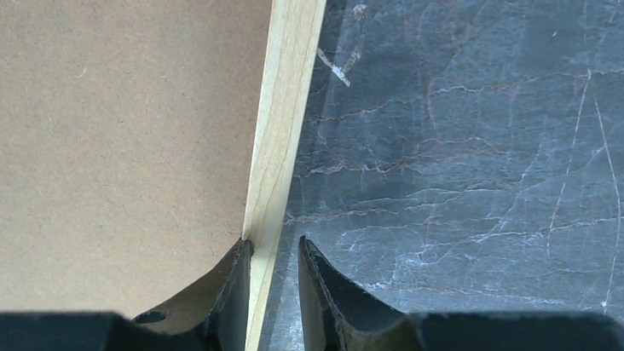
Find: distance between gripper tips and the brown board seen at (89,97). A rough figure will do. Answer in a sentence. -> From the fingertips, the distance to the brown board comes to 4 inches.
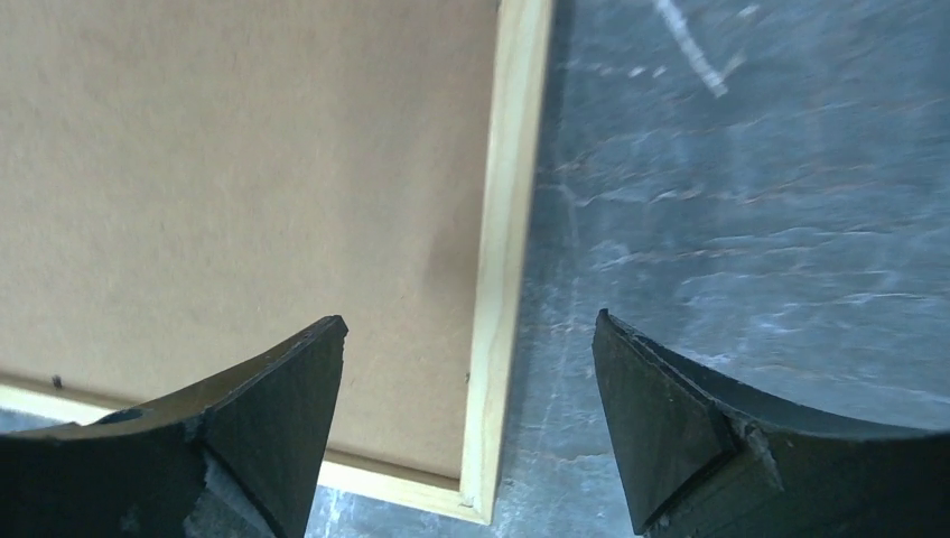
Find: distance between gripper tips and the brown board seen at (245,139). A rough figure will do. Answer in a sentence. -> From the fingertips, the distance to the brown board comes to 5 inches.
